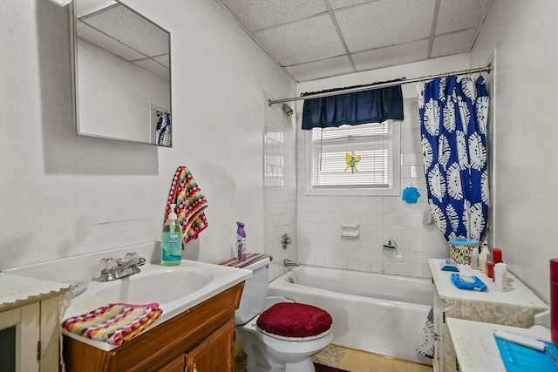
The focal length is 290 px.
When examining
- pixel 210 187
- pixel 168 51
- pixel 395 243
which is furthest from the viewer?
pixel 395 243

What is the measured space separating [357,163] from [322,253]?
101cm

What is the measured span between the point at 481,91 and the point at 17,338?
2.71 meters

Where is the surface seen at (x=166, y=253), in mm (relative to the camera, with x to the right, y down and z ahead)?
(-511, 310, 1315)

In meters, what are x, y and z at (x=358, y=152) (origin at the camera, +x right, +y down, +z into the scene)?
(0.82, -0.34, 2.96)

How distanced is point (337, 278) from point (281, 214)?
34.3 inches

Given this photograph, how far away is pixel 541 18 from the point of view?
1205mm

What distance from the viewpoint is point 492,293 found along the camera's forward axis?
1.31 meters

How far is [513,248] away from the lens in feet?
5.11

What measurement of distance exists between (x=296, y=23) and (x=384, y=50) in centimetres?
89

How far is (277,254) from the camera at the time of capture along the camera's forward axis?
8.82 feet

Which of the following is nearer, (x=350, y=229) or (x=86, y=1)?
(x=86, y=1)

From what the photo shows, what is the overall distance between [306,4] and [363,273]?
2358 mm

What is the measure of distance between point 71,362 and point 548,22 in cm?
199

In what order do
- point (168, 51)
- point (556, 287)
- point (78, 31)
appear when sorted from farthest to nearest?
1. point (168, 51)
2. point (78, 31)
3. point (556, 287)

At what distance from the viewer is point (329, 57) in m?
2.63

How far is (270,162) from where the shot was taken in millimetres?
2611

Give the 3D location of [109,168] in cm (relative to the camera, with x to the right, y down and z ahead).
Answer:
(-72, -7, 123)

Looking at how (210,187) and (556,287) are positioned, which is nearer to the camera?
(556,287)

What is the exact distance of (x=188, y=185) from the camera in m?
1.54

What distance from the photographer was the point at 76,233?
110 cm

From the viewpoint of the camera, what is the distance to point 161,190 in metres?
1.47

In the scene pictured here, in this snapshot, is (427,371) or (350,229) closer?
(427,371)
